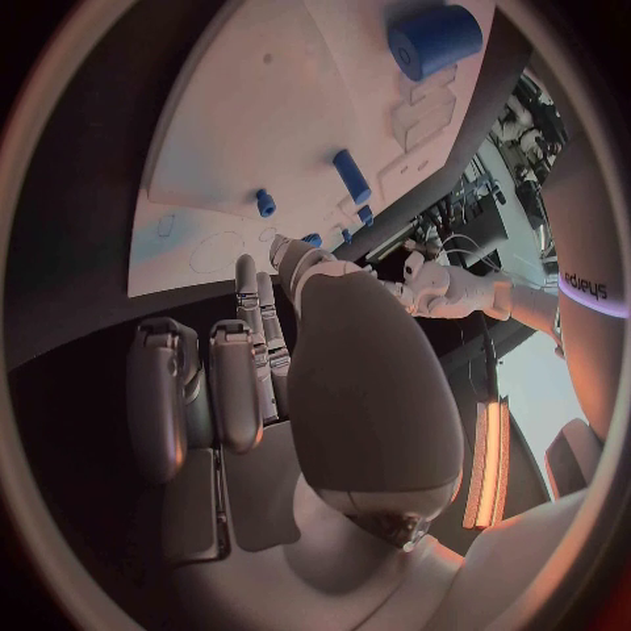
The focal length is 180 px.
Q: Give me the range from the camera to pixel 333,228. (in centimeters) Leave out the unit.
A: 29.4
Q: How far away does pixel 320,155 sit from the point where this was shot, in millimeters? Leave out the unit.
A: 132
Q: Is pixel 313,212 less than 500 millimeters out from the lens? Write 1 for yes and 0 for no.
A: 1
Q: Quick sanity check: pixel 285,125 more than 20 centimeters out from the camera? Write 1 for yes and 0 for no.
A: 0
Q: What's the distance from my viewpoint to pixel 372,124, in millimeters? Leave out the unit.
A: 119
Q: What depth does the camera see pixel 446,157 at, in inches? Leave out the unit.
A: 9.3
